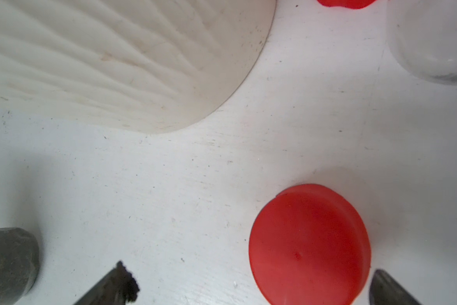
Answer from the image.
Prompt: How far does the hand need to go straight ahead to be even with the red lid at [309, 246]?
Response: The red lid at [309, 246]: 0.04m.

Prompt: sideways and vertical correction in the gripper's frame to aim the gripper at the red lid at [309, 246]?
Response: Move the gripper 0.03m to the right and 0.03m down.

